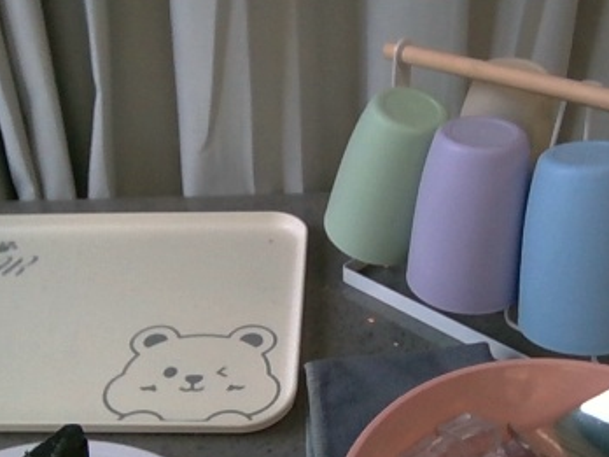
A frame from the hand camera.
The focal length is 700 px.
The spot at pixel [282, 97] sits 65.7 cm from the camera.
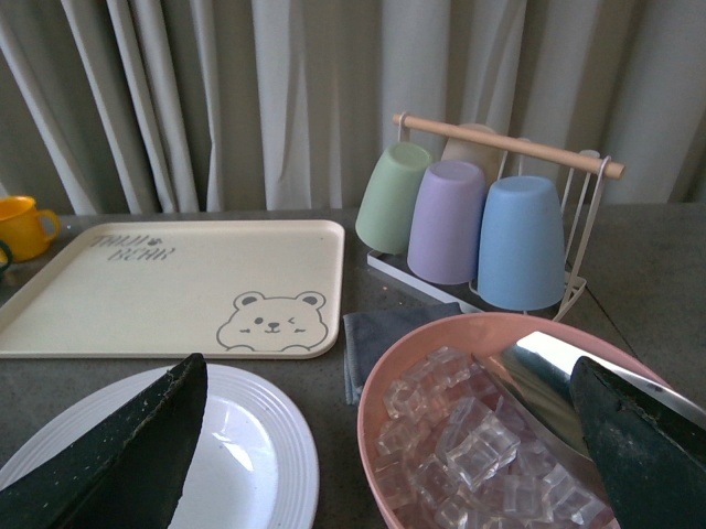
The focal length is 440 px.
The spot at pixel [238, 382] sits 36.0 cm from the camera.
